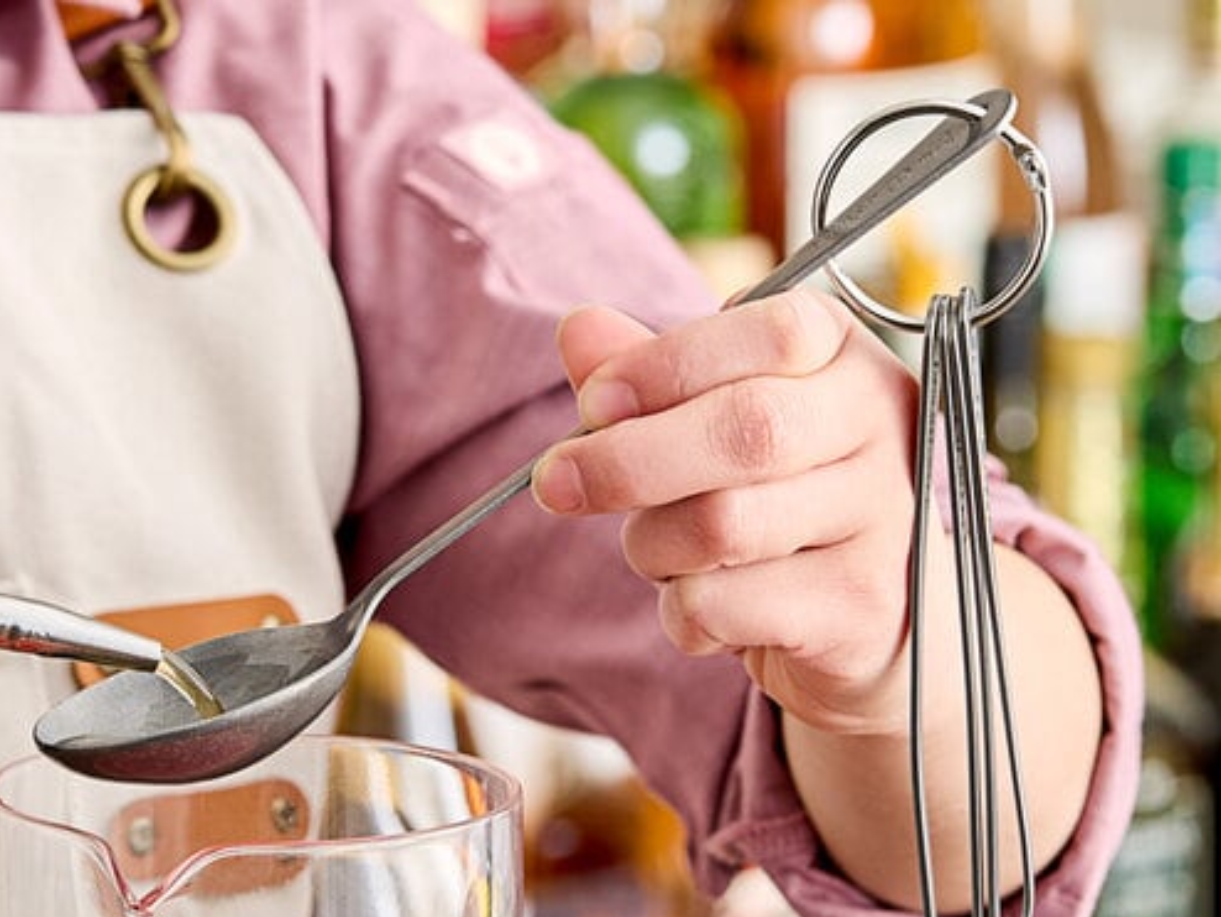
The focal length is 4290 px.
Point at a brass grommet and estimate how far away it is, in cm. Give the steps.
Position in the image: (174, 191)
Edges: (132, 181), (226, 253)
Size in pixels = √((226 - 132)² + (253 - 181)²) = 118 px
Actual size ≈ 2.7 cm
Depth = focal length × actual size / size in pixels = 4290 × 2.7 / 118 = 98.2 cm
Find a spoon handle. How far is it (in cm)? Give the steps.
Position in the image: (787, 275)
Edges: (362, 601), (1014, 97)
Size in pixels = √((1014 - 362)² + (601 - 97)²) = 824 px
Actual size ≈ 14.2 cm
Depth = focal length × actual size / size in pixels = 4290 × 14.2 / 824 = 73.9 cm
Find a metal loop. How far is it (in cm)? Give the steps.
Position in the image: (1026, 171)
Edges: (811, 213), (1054, 213)
Size in pixels = 1054 - 811 = 243 px
Actual size ≈ 4.2 cm
Depth = focal length × actual size / size in pixels = 4290 × 4.2 / 243 = 74.1 cm
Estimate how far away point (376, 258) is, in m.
1.021
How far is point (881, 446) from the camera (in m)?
0.815
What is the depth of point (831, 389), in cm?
79.8
